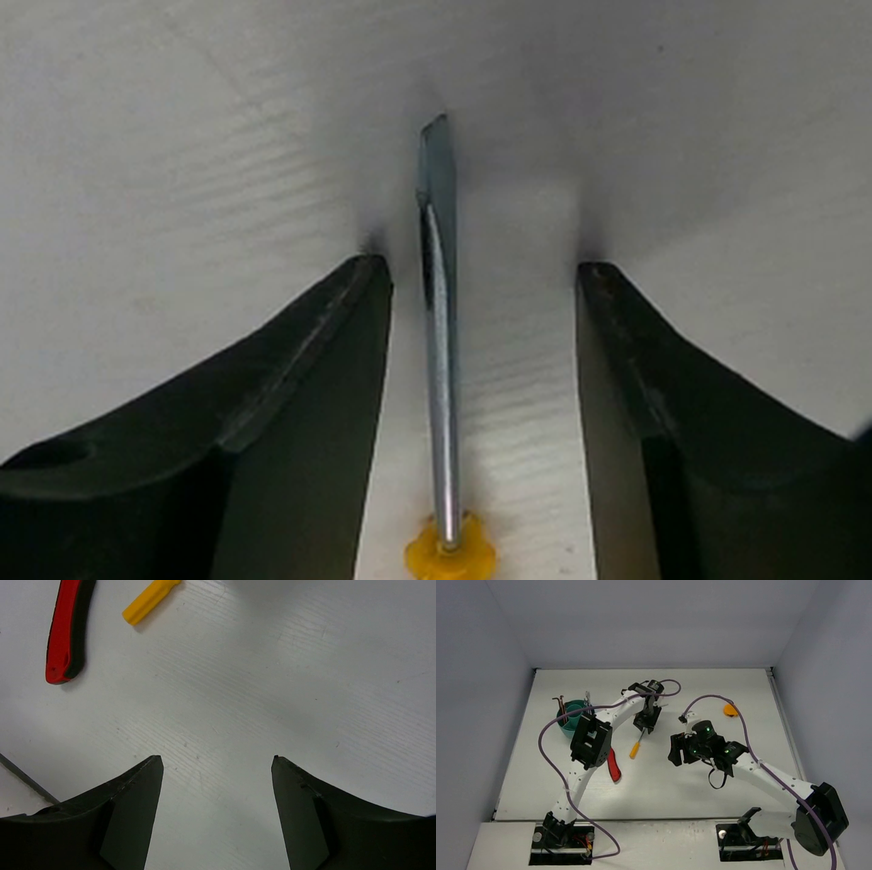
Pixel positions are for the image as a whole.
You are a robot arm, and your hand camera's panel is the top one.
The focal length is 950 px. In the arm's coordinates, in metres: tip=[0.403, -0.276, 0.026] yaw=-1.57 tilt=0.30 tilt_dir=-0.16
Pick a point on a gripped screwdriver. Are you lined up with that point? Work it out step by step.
Gripped screwdriver: at (445, 410)
Going straight down, the gripper lands at: (480, 278)
Error right in the image ≈ -0.006 m
Error up in the image ≈ -0.031 m
Image right, in the arm's axes = (cos(yaw), sin(yaw)) = (cos(-1.57), sin(-1.57)) = (0.001, -1.000)
Image up, in the arm's axes = (-sin(yaw), cos(yaw)) = (1.000, 0.001)
Move = error right * image right + error up * image up = -0.006 * (0.001, -1.000) + (-0.031) * (1.000, 0.001) = (-0.031, 0.006) m
Goal = tip + move = (0.403, -0.276) + (-0.031, 0.006) = (0.372, -0.270) m
Length of the move = sqrt((-0.031)^2 + 0.006^2) = 0.032 m
Lined up (within 0.02 m)? 0.032 >= 0.02, so no
